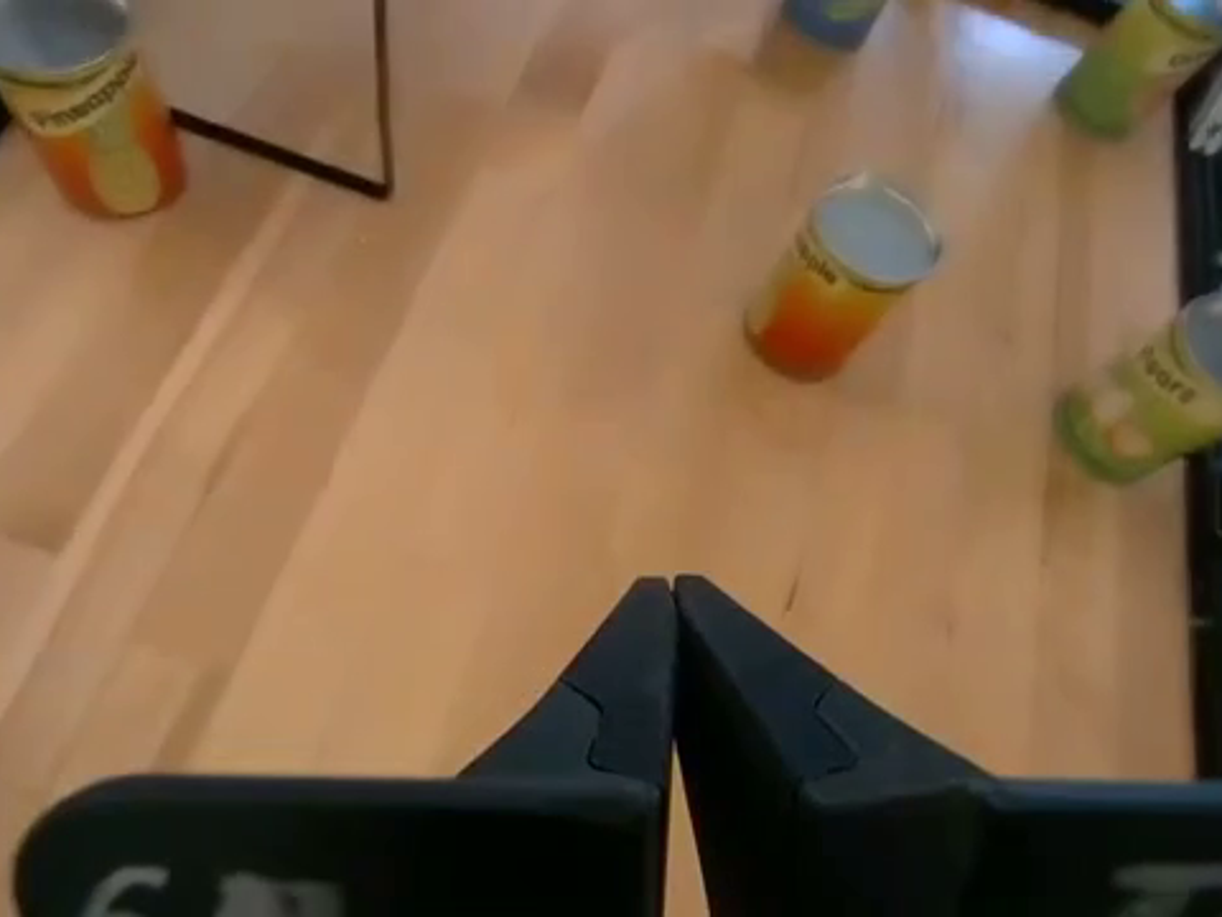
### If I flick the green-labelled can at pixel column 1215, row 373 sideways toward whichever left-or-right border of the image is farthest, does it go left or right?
left

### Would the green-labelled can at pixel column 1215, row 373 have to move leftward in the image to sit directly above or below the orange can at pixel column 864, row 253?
yes

